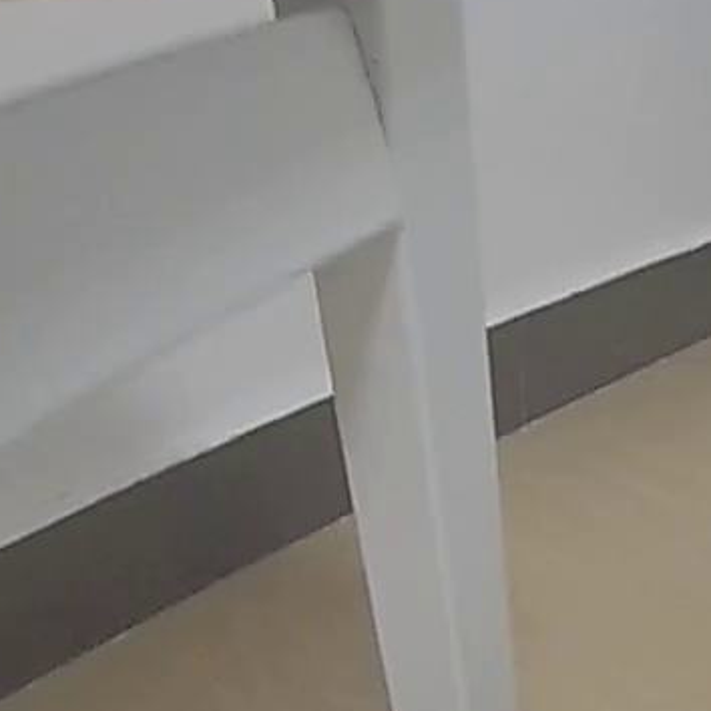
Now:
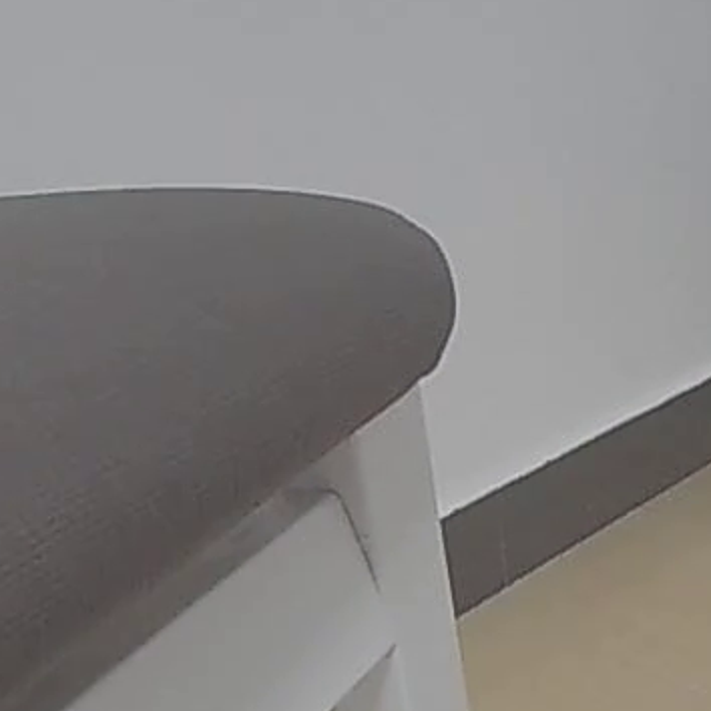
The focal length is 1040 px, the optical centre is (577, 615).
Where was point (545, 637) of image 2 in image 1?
[570, 479]
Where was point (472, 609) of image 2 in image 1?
[488, 446]
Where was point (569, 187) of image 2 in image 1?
[614, 2]
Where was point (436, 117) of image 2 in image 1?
out of view
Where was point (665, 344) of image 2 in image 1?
[706, 186]
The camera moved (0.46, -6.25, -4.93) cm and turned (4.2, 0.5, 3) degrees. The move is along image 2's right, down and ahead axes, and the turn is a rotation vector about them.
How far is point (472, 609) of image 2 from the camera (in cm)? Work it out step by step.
In image 1: (488, 446)
Lens distortion: small
Corrected for the turn = (488, 446) rotated by (-4.2, -0.5, -3) degrees = (473, 528)
Shift in y = 528 - 609 = -81 px
Pixels from centre = 528 - 615 = -87 px
Depth = (focal length * move down - pixels from centre * move ahead) / shift = (1040 * (-6.25) - (-87) * (-4.93)) / (-81) = (-6500 - 428.91) / (-81) = -6928.91 / (-81) = 85.5 cm
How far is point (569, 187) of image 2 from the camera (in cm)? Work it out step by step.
In image 1: (614, 2)
Lens distortion: too large to triangulate
Depth by eye ~ 75.5 cm
